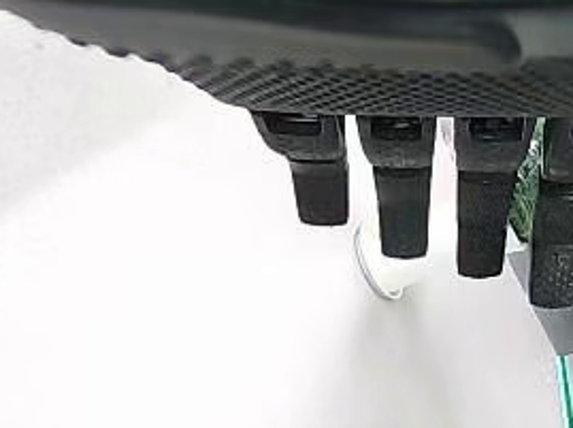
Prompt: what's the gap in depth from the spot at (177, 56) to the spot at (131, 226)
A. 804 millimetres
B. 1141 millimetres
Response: B

